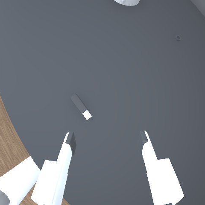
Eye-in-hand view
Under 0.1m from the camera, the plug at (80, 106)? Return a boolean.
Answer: false
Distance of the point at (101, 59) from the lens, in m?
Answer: 0.26m
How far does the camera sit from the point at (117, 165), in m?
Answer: 0.24m
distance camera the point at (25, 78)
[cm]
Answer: 24cm
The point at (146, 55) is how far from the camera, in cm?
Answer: 27cm
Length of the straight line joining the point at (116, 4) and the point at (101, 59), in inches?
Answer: 7in
